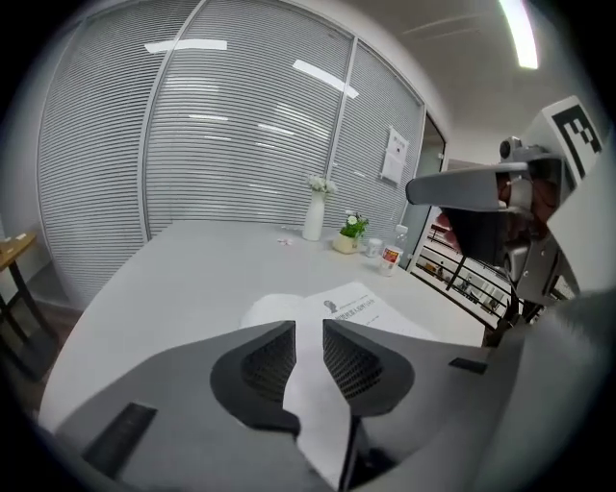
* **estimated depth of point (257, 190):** 812 millimeters
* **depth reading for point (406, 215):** 2208 millimeters
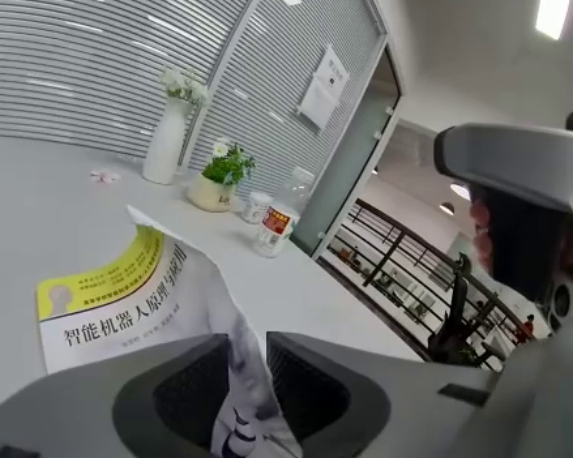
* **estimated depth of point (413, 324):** 2506 millimeters
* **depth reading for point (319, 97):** 1171 millimeters
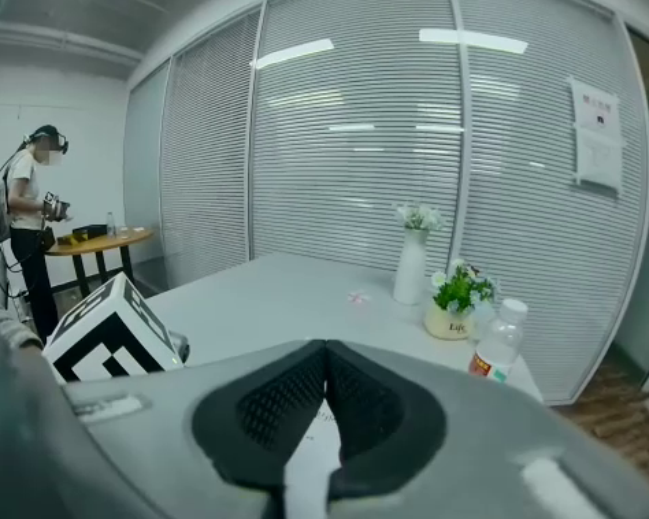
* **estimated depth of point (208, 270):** 1486 millimeters
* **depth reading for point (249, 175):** 1117 millimeters
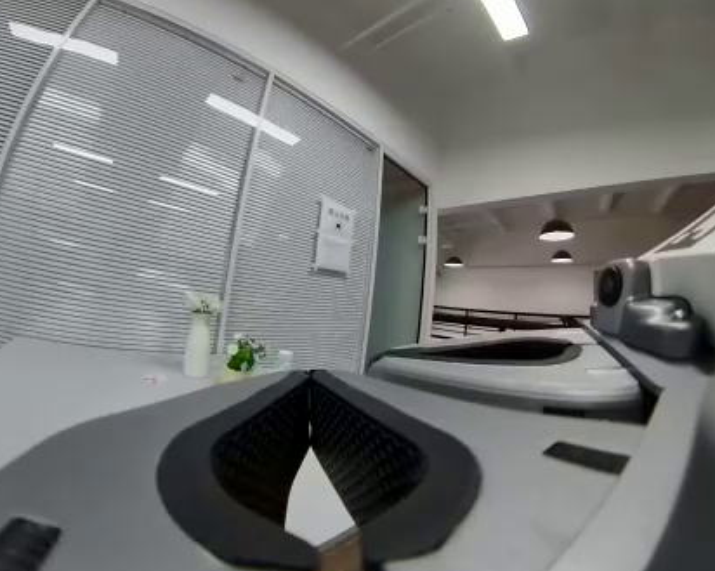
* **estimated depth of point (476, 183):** 2662 millimeters
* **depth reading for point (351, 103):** 1833 millimeters
